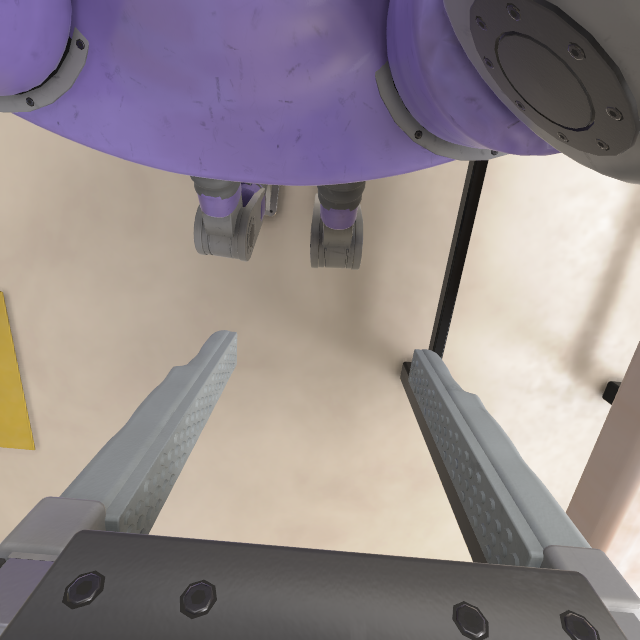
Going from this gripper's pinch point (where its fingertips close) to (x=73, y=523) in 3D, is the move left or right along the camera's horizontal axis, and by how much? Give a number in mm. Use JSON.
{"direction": "left", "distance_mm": 46}

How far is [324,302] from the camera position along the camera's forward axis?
3.633 feet

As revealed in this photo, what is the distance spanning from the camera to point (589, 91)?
0.339 feet

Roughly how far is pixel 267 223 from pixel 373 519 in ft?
3.860

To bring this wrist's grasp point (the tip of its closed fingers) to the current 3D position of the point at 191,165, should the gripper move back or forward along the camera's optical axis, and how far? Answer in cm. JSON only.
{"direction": "forward", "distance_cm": 12.1}

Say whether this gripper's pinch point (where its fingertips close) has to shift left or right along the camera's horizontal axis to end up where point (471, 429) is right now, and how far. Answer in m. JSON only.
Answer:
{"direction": "right", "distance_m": 0.044}

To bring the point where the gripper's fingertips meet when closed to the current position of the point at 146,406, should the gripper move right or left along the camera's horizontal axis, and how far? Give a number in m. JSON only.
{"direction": "left", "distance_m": 0.052}

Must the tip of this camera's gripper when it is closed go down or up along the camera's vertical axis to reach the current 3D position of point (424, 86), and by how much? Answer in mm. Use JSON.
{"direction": "up", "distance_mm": 139}

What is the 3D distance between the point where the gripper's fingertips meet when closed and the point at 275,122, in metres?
0.199

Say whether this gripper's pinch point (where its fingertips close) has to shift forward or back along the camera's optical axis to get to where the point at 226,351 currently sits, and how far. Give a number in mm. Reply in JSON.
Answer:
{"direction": "back", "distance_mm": 22}

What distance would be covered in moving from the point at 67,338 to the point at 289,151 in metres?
1.202

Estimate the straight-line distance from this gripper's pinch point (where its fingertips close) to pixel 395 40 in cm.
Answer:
19.4

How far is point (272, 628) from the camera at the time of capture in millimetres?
46

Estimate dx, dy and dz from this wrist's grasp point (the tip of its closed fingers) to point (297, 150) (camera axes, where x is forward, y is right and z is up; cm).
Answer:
(11.3, -2.0, 15.0)

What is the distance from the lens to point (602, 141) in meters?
0.120

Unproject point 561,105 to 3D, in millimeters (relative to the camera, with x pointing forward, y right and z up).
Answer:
(121, 82, 72)

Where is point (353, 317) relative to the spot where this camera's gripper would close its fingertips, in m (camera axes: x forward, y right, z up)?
(0.955, 0.103, 0.025)

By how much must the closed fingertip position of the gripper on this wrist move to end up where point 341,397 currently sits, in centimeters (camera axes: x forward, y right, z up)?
(105.2, 7.1, -24.7)

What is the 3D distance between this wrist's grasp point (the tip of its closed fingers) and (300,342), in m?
0.990

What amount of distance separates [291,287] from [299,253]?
0.107 metres
